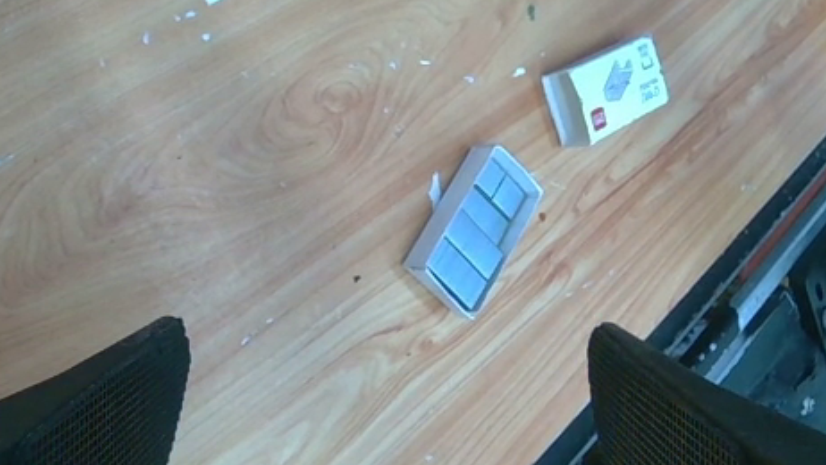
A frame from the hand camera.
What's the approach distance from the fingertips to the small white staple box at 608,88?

Something like 16.3 cm.

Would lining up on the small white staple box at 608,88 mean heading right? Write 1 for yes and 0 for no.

1

